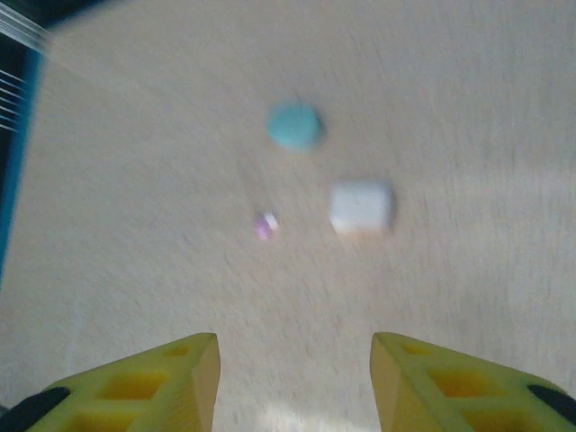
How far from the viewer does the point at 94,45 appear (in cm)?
63.3

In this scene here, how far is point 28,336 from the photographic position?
574 millimetres

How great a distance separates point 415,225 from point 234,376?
0.242 metres

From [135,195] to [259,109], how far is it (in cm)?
22.5

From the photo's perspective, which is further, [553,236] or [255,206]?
[255,206]

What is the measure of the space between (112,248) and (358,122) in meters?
0.385

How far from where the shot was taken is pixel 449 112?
1.029 ft

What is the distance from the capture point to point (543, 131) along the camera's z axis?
27.7 cm

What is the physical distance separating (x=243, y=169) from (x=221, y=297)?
15.0 cm

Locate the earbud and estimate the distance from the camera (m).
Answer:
(265, 224), 0.377 m

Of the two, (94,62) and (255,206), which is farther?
(94,62)

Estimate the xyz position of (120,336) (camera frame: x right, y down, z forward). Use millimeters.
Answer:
(-227, 156, 469)

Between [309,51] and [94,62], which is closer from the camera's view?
[309,51]

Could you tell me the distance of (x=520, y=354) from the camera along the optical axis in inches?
10.18

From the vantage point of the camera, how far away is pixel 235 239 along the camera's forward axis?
1.325ft

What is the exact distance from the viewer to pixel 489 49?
30.7cm

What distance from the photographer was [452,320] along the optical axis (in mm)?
284

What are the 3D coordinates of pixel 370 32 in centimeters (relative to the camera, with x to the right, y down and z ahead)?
(8.5, -19.6, 36.6)
